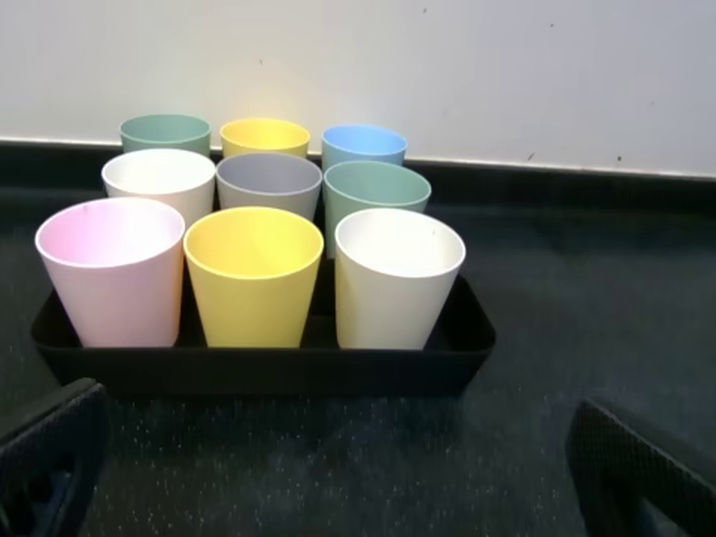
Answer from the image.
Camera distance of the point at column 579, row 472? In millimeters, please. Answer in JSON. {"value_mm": 97}
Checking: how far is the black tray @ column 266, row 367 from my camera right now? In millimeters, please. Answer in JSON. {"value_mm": 264}
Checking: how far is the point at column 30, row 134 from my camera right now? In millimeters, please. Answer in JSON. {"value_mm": 432}
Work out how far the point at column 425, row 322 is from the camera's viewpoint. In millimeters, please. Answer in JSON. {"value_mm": 276}
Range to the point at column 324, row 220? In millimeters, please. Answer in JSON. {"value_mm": 365}
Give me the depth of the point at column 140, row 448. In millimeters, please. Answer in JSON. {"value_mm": 238}
